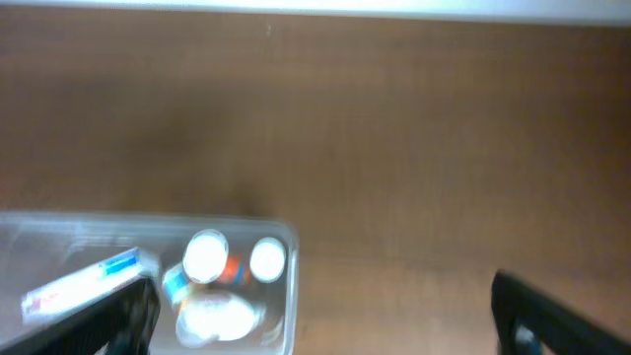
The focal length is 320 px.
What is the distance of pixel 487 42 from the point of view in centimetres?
50.9

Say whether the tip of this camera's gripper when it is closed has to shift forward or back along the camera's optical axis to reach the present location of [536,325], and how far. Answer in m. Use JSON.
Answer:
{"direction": "back", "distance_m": 0.020}

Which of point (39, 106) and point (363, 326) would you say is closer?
point (363, 326)

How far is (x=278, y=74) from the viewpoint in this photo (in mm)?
491

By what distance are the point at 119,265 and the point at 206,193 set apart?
13.0 centimetres

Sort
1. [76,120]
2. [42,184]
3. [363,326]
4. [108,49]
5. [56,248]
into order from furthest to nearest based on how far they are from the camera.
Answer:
1. [108,49]
2. [76,120]
3. [42,184]
4. [56,248]
5. [363,326]

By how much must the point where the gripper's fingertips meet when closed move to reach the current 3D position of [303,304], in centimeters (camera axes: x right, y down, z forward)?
(-1.1, 11.7, 28.4)

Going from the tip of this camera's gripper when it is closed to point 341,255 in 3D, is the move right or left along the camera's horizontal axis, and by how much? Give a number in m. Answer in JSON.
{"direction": "right", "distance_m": 0.036}

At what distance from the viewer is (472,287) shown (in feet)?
1.262

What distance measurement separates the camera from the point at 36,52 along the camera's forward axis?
0.508 m

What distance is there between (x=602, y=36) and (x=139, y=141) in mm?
738

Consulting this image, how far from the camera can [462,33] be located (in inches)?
20.31

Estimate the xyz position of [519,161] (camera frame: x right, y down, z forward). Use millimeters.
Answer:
(286, -21, 440)

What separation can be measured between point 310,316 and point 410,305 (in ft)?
0.393

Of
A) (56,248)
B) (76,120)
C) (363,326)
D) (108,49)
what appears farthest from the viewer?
(108,49)

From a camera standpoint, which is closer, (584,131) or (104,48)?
(584,131)

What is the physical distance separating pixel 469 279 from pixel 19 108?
0.675 meters

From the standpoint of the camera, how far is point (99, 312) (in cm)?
7.3

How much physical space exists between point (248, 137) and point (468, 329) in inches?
14.51

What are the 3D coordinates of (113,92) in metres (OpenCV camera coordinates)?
(-0.302, -0.128, 0.483)

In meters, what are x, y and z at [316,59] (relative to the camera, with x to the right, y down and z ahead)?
(0.007, -0.183, 0.500)

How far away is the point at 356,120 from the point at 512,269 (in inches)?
10.91

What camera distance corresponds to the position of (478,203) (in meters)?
0.420

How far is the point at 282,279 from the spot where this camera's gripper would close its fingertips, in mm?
308

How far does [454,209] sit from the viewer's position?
41.7 cm

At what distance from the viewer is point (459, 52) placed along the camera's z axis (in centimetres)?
50.2
